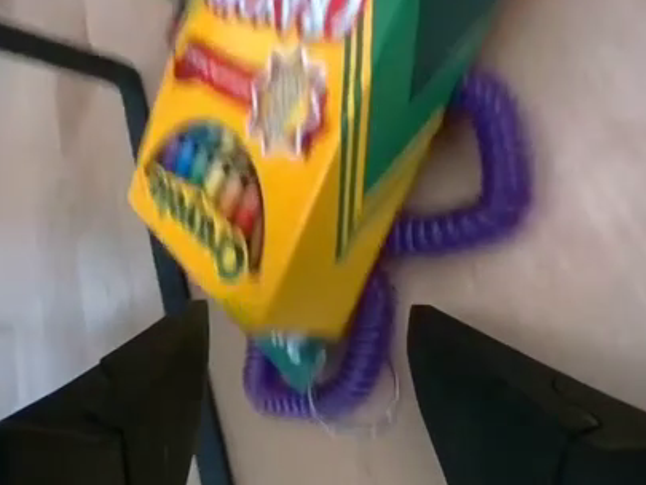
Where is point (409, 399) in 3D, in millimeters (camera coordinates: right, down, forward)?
(20, 37, 125)

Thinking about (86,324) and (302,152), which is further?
(86,324)

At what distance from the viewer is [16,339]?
29.6 cm

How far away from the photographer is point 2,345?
312 millimetres

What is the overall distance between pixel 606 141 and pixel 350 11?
54 mm

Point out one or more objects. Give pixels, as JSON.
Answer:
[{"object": "purple coil ring", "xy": [461, 214]}]

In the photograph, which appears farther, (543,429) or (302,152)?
(302,152)

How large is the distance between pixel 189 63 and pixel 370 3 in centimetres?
5.9

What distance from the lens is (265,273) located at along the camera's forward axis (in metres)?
0.110

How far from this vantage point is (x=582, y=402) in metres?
0.071

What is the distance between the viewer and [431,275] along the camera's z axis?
125 mm

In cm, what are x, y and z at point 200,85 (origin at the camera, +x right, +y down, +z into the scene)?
(-3.2, -4.1, 13.1)

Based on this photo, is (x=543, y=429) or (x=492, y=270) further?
(x=492, y=270)

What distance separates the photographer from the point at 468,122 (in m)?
0.121

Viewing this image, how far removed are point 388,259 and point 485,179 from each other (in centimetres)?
3.1

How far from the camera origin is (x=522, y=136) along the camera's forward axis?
11.3 centimetres

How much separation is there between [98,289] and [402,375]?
16.4 cm

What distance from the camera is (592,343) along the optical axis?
0.335 feet
